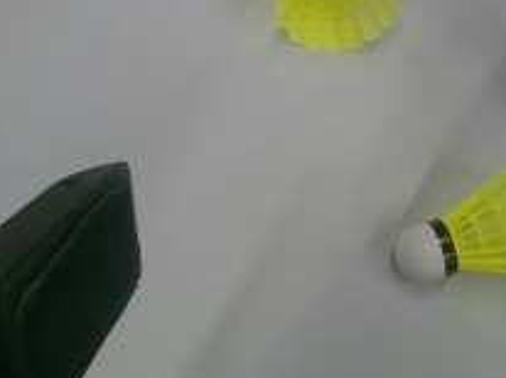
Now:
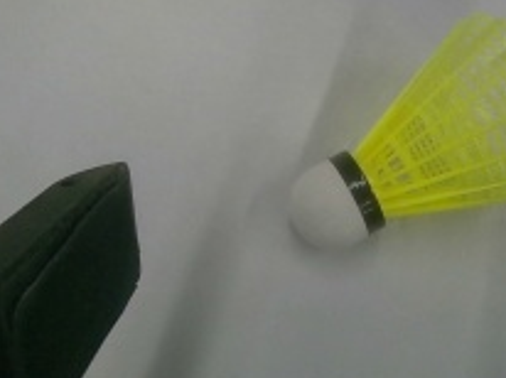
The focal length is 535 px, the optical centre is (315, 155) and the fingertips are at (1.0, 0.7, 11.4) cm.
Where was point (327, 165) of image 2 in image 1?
[426, 225]
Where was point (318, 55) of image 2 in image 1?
[424, 148]
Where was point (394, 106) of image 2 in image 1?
[476, 196]
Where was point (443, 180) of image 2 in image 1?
[501, 252]
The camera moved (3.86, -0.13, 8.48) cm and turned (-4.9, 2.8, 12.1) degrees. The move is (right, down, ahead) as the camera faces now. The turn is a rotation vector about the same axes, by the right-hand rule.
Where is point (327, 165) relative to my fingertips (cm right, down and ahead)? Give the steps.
In image 1: (426, 225)
Lens distortion: small
Without the rotation = (426, 225) rotated by (4.9, -2.8, -12.1) degrees = (406, 157)
Parallax in x = 406 − 327 = 79 px
Pixels from centre = 406 − 315 = 91 px
Depth = (focal length × move right − pixels from centre × move ahead) ÷ parallax = (535 × 3.86 − 91 × 8.48) ÷ 79 = (2065.1 − 771.68) ÷ 79 = 1293.42 ÷ 79 = 16.4 cm
Right of the camera = (x − centre x) × depth ÷ focal length = (327 − 315) × 16.4 ÷ 535 = 0.4 cm
Down from the camera = (y − centre y) × depth ÷ focal length = (165 − 155) × 16.4 ÷ 535 = 0.3 cm
From the fingertips = (right, down, depth) − fingertips = (0.4, 0.3, 16.4) − (1.0, 0.7, 11.4) = (-0.6, -0.4, 5.0) cm
Between the fingers? no
